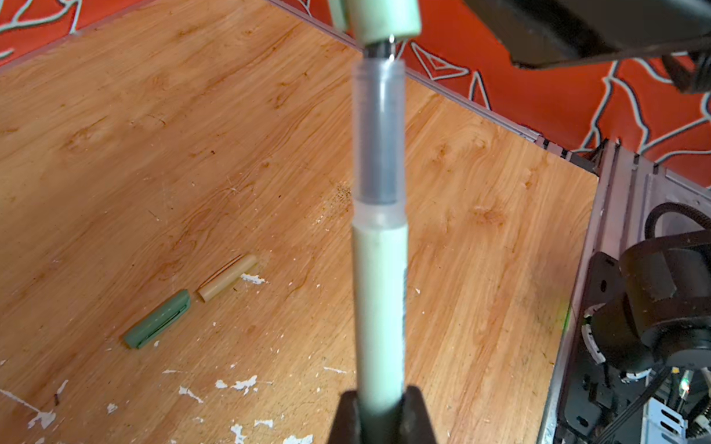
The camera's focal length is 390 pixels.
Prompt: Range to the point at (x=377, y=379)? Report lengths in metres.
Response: Roughly 0.085 m.

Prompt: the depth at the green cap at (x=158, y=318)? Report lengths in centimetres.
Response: 35.7 cm from the camera.

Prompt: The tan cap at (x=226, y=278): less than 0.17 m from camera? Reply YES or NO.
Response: NO

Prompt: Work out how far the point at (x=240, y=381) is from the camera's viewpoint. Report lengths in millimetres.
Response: Depth: 345 mm.

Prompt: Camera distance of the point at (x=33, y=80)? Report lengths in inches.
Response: About 19.2 in from the camera.

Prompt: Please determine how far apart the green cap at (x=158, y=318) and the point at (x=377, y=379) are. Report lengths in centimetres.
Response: roughly 32.7 cm

